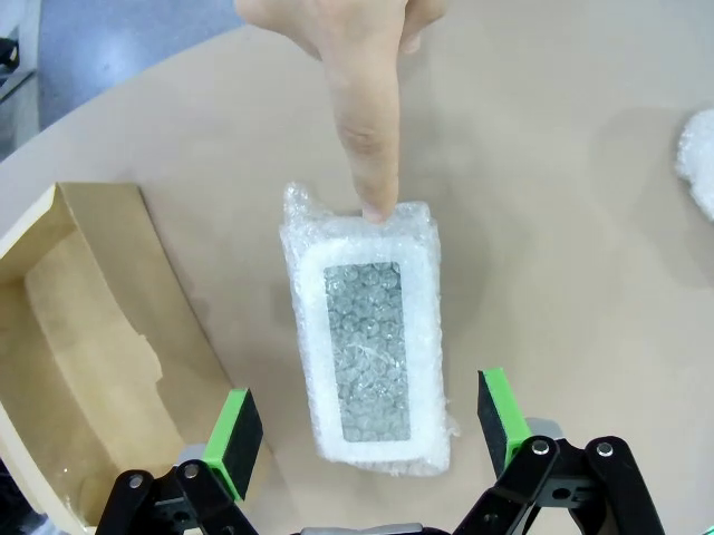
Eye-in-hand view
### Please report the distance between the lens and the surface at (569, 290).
257 mm

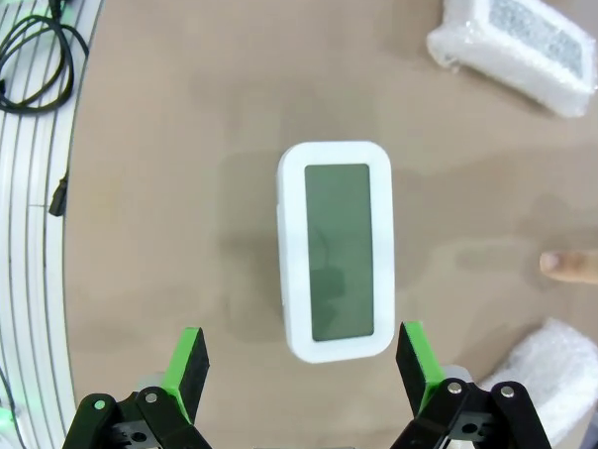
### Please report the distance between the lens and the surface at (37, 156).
354 mm

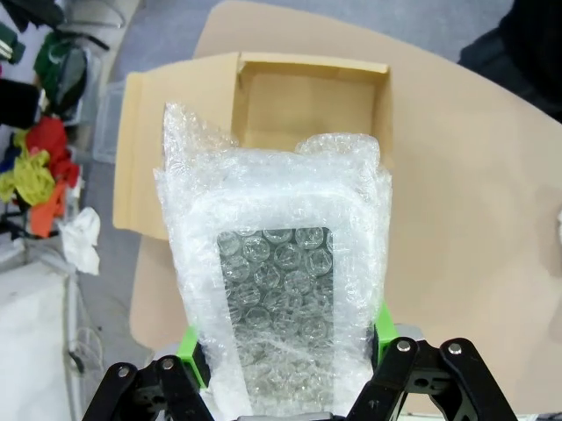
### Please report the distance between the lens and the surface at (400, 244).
451 mm

